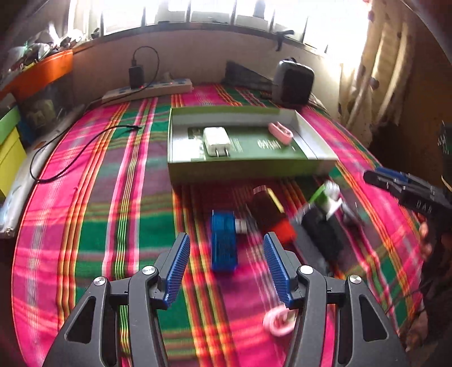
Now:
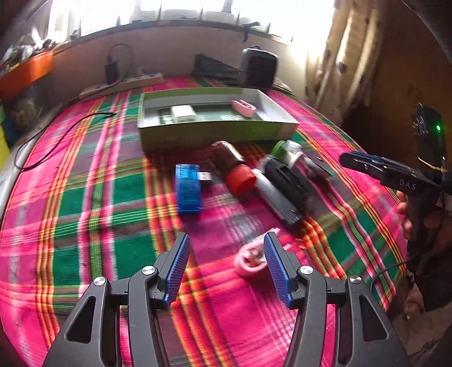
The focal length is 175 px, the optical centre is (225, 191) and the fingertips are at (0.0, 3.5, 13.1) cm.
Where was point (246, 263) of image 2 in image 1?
[276, 325]
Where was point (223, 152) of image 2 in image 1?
[264, 203]
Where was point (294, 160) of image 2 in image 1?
[334, 209]
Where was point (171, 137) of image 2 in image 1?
[204, 172]
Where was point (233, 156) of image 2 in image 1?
[274, 209]
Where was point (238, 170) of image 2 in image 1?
[278, 226]
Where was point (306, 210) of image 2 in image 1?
[337, 263]
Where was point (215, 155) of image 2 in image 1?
[254, 205]
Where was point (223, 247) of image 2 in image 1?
[255, 305]
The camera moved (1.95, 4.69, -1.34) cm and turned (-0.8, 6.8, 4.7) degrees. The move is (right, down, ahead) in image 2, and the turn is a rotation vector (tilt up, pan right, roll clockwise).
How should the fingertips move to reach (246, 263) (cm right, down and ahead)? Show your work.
Same point in image 1: (276, 325)
Lens distortion: too large to triangulate
Depth ~ 12.3 cm
Right of the camera ~ 1.6 cm
Down from the camera ~ 5.4 cm
Offset = (right, down, depth) - fingertips = (1.6, 5.4, 12.3) - (0.0, 3.5, 13.1) = (1.6, 1.9, -0.8) cm
Between the fingers? maybe
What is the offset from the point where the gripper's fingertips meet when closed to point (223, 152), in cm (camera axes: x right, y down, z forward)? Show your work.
Same point in image 1: (264, 203)
Lens distortion: small
With the camera's turn undone = (264, 203) rotated by (0.8, -6.8, -4.7) degrees = (243, 198)
Disparity in y = 198 - 152 = 46 px
Pixels from centre = 198 - 191 = 7 px
Depth = (focal length * move down - pixels from centre * move ahead) / disparity = (175 * 4.69 - 7 * (-1.34)) / 46 = (820.75 - (-9.38)) / 46 = 830.13 / 46 = 18.0 cm
Right of the camera ~ -0.2 cm
Down from the camera ~ -4.2 cm
Offset = (right, down, depth) - fingertips = (-0.2, -4.2, 18.0) - (0.0, 3.5, 13.1) = (-0.2, -7.7, 4.9) cm
Between the fingers? no
